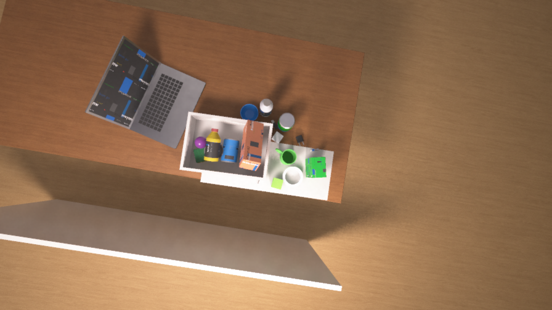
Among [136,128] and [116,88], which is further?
[136,128]

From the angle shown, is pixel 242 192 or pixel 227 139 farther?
pixel 242 192

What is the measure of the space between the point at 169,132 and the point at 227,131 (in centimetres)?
27.0

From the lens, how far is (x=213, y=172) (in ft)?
4.233

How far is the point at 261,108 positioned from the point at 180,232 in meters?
0.918

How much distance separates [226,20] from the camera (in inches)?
85.95

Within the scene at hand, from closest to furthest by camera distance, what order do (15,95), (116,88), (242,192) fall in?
(116,88), (15,95), (242,192)

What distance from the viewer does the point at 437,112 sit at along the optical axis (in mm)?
2257

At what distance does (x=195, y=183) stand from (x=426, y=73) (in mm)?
1949

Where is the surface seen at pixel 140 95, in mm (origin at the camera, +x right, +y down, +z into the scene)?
(-638, -279, 1370)

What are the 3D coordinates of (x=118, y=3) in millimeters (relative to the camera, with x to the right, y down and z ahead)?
(-768, -741, 1424)

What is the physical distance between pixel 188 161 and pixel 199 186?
2.474 feet

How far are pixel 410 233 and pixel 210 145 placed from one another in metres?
1.707

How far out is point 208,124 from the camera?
1417 millimetres

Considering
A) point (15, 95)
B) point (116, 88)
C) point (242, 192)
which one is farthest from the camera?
point (242, 192)

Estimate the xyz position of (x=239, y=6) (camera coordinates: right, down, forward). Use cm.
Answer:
(-27.1, -112.0, 219.7)

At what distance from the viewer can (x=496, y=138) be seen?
227.9cm

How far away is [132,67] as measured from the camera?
50.93 inches

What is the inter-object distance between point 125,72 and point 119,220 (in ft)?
3.029

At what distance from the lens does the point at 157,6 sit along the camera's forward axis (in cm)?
215.3

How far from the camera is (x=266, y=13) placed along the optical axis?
2.208m

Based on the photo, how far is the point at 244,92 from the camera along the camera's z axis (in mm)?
1442

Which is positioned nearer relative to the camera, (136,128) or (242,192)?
(136,128)
